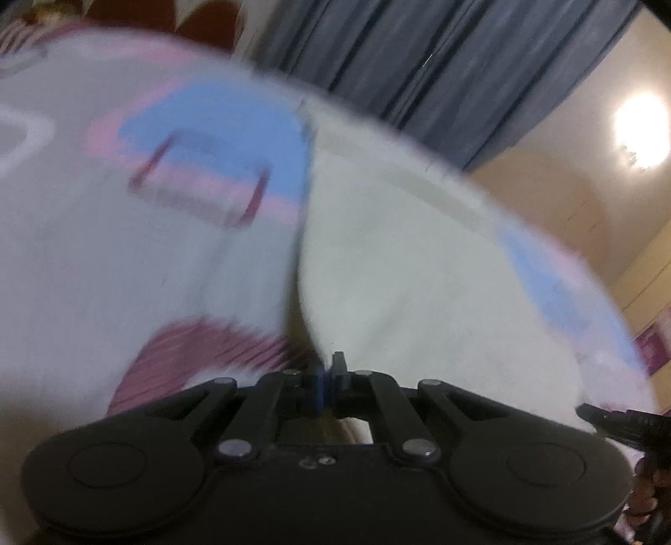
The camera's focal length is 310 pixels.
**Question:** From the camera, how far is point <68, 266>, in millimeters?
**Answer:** 132

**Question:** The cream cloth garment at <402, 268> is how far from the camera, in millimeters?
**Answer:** 290

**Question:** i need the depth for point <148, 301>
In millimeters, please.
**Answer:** 151

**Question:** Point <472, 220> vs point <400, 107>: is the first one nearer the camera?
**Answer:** Yes.

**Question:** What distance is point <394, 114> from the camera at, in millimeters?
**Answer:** 1295

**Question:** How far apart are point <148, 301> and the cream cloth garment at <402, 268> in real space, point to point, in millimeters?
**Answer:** 221

